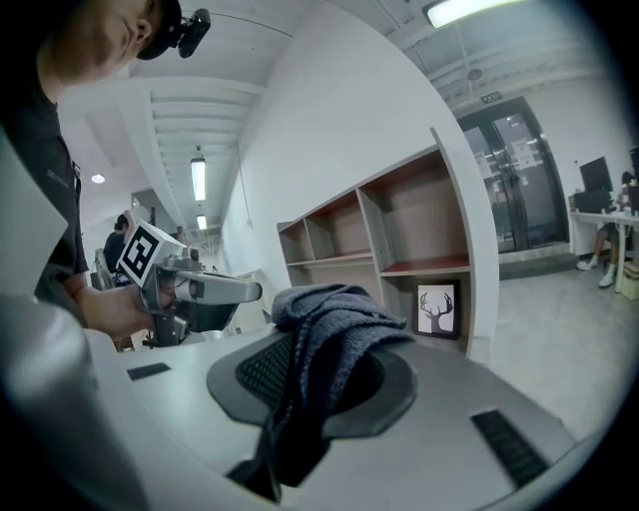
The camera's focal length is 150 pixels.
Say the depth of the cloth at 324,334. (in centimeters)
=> It's 7.9cm away.
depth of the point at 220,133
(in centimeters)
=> Around 152.6cm.
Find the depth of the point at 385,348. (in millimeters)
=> Depth: 65mm.
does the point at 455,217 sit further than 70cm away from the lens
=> No.
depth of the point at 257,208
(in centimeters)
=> The camera is 152.1cm from the point at 257,208.
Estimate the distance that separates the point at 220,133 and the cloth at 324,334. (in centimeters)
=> I'd say 255.5cm.
